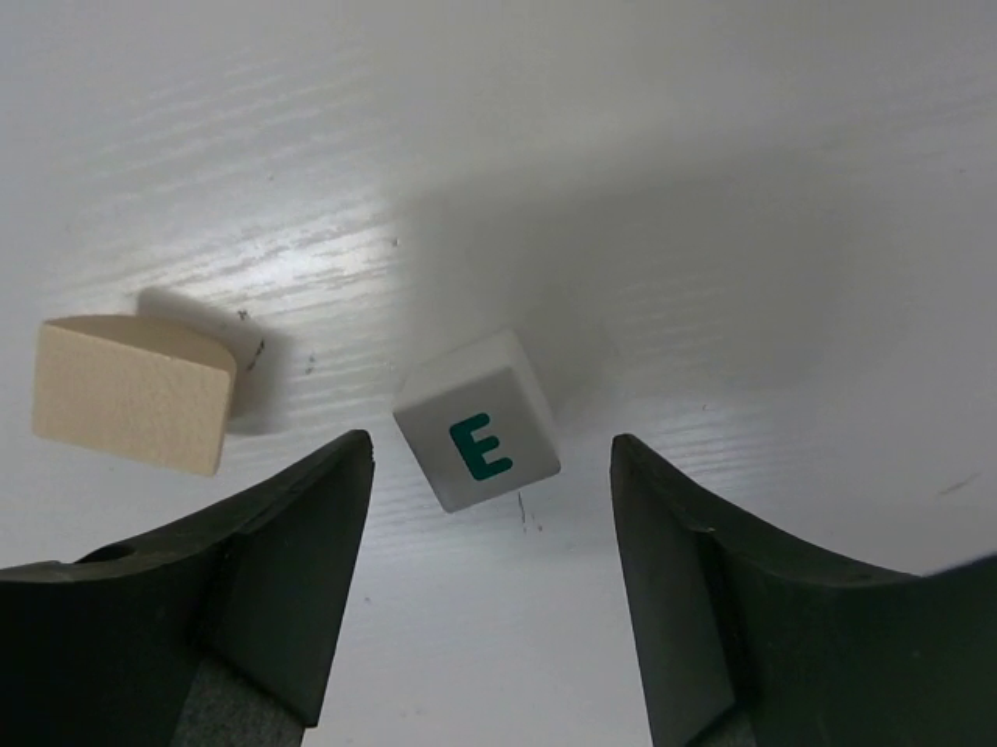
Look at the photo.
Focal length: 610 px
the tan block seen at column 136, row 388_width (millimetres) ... 44
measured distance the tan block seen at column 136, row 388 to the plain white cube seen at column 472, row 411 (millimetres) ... 81
